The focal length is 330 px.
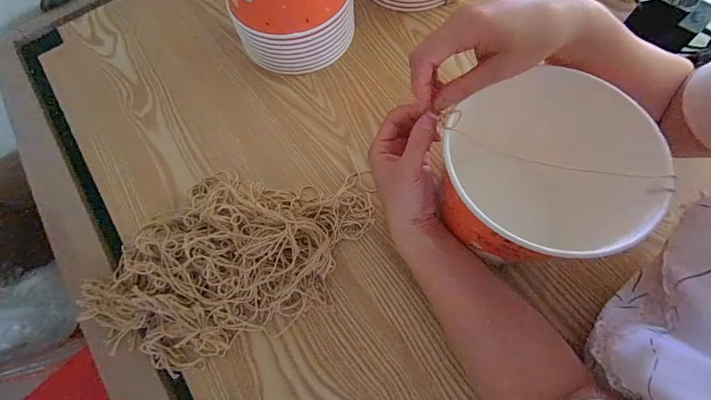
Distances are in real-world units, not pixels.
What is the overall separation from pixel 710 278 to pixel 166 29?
0.681m

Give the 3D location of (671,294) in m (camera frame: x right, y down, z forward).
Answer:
(0.249, 0.075, 0.263)

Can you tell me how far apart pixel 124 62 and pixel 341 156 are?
0.359 m

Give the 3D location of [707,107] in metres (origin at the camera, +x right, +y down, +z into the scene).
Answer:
(0.297, -0.079, 0.282)

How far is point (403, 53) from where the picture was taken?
464 mm

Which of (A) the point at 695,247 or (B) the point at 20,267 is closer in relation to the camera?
(A) the point at 695,247

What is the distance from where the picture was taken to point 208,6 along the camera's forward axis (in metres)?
0.517

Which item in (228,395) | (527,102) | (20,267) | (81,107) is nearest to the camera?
(228,395)

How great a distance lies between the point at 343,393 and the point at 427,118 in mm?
264

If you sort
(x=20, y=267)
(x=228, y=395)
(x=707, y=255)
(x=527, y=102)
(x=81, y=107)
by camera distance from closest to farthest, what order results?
1. (x=707, y=255)
2. (x=228, y=395)
3. (x=527, y=102)
4. (x=81, y=107)
5. (x=20, y=267)

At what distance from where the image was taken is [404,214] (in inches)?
12.29

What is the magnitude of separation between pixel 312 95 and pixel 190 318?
30.4 centimetres

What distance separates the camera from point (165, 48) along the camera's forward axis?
0.488 metres

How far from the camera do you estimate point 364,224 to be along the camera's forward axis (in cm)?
36.9

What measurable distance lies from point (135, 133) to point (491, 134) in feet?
1.484

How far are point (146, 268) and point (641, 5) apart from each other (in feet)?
2.145

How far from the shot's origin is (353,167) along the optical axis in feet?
1.321

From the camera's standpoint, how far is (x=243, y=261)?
0.322m

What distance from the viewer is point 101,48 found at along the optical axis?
493 millimetres

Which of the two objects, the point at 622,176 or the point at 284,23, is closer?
the point at 622,176

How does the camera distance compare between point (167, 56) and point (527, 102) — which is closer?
point (527, 102)

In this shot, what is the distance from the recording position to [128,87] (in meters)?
0.463

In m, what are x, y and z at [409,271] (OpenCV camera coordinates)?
(0.058, 0.077, 0.357)
